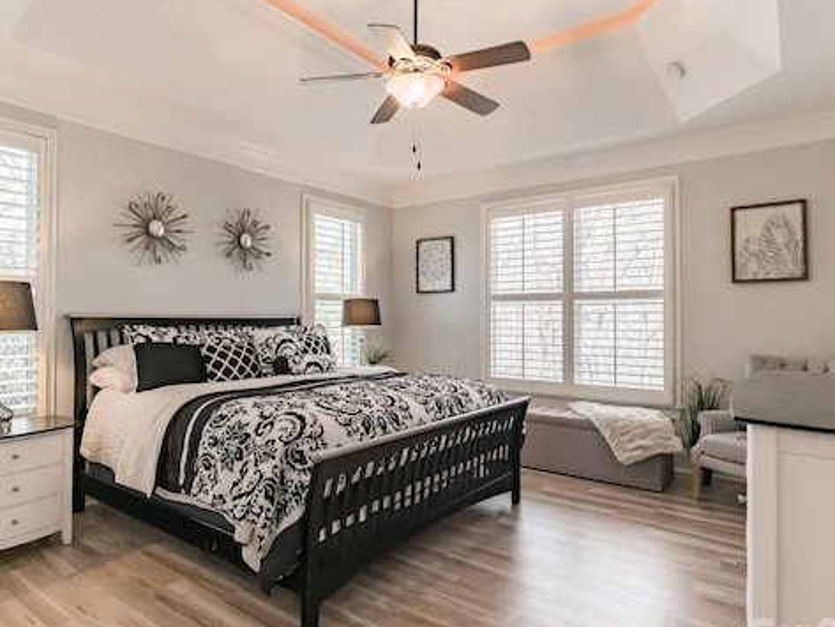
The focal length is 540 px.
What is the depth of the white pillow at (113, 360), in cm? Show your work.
Endpoints: (91, 362), (135, 368)
Physical span ≈ 28.8 cm
Span in pixels = √((135 - 91)² + (368 - 362)²) = 44 px
Depth = focal length · physical span / span in pixels = 540 · 28.8 / 44 = 353.5 cm
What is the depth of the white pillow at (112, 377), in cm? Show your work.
Endpoints: (88, 376), (136, 382)
Physical span ≈ 30.5 cm
Span in pixels = √((136 - 88)² + (382 - 376)²) = 48 px
Depth = focal length · physical span / span in pixels = 540 · 30.5 / 48 = 343.1 cm
